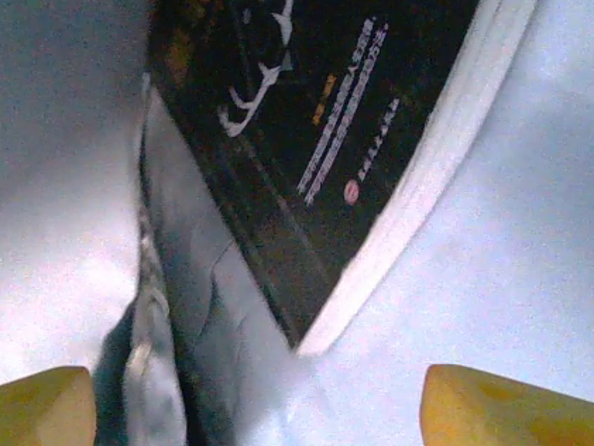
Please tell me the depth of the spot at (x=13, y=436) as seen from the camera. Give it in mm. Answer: Approximately 66 mm
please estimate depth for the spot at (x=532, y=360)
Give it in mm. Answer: Approximately 138 mm
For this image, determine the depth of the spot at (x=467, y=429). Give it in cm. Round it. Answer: Approximately 8 cm
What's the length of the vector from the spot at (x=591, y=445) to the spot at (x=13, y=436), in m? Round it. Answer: Approximately 0.07 m
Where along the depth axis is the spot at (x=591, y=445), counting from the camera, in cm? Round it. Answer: Approximately 7 cm
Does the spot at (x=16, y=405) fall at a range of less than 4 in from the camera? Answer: Yes
